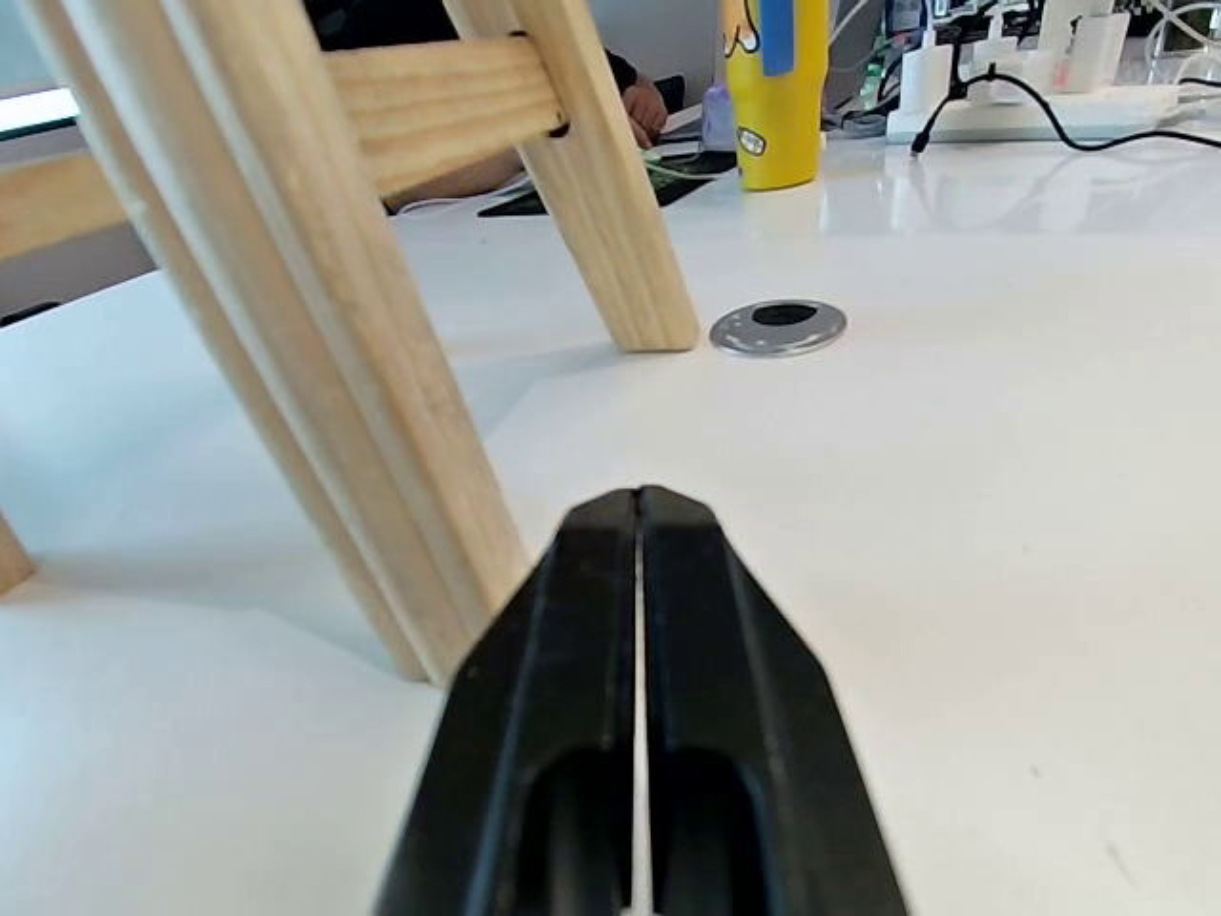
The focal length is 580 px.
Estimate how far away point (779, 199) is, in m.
0.468
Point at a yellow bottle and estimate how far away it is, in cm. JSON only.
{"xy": [771, 86], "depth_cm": 46.0}
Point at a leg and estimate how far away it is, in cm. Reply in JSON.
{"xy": [344, 380], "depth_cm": 10.0}
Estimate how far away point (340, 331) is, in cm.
9.6
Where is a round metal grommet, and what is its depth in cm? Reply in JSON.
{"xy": [779, 329], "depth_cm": 25.6}
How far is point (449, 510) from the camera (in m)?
0.112
